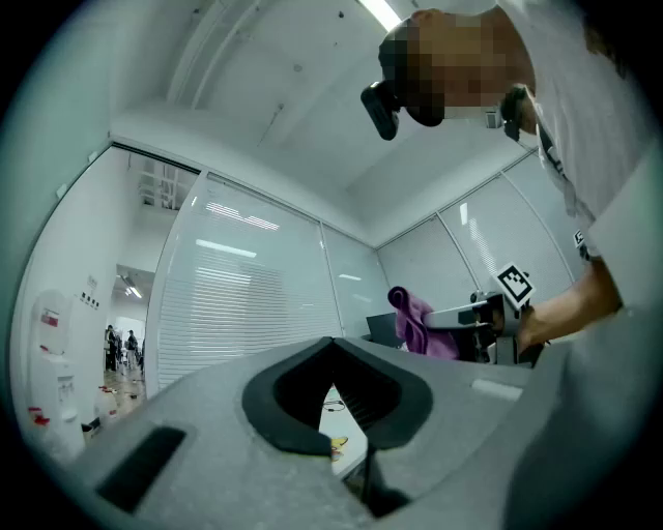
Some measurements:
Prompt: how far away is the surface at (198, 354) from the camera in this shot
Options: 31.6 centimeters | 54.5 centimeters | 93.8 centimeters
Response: 54.5 centimeters

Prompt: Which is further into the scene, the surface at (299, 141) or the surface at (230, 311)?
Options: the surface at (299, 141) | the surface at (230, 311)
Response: the surface at (299, 141)

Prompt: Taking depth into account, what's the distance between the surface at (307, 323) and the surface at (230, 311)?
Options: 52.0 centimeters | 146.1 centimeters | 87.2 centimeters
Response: 52.0 centimeters

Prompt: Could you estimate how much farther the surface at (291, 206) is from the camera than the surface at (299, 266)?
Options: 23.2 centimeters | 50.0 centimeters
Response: 23.2 centimeters

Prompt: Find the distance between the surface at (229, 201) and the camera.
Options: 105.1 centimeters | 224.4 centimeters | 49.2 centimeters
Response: 105.1 centimeters

